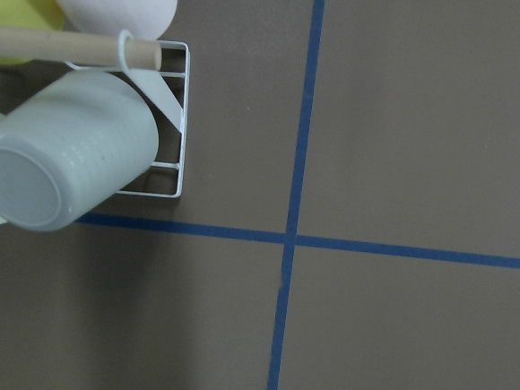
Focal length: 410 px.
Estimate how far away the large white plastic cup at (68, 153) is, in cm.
20.8
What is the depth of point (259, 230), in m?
0.371
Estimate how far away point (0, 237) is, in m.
0.350
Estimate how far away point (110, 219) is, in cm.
35.8
